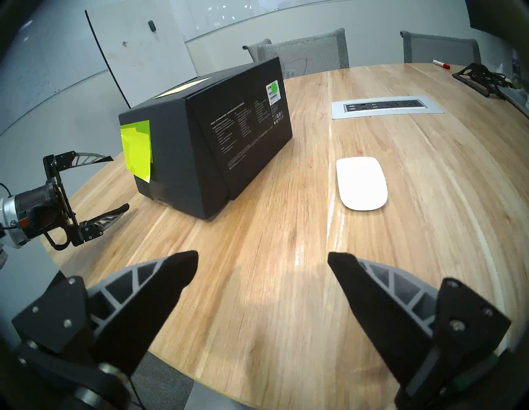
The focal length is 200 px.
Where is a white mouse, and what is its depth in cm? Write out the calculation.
Position in the image: (362, 187)
Opposite edges: (338, 186), (385, 181)
Size in pixels = sqrt((385 - 338)^2 + (186 - 181)^2) = 47 px
Real size ≈ 6.0 cm
Depth = focal length * real size / size in pixels = 200 * 6.0 / 47 = 25.5 cm
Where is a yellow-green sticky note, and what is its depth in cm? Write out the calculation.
Position in the image: (135, 134)
Opposite edges: (134, 122), (140, 178)
Size in pixels = sqrt((140 - 134)^2 + (178 - 122)^2) = 56 px
Real size ≈ 9.0 cm
Depth = focal length * real size / size in pixels = 200 * 9.0 / 56 = 32.1 cm
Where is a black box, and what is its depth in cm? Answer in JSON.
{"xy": [217, 130], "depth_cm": 25.4}
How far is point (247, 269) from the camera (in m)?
0.212
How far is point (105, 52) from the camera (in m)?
1.413
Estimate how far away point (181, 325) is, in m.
0.181
